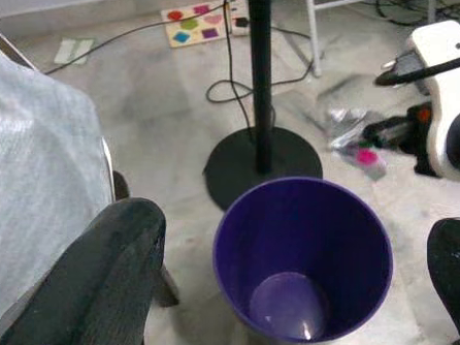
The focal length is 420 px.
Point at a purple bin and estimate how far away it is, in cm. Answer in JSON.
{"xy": [304, 260], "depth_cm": 85.2}
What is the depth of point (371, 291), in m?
0.666
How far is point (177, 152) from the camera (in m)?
1.049
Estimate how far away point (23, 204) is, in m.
0.204
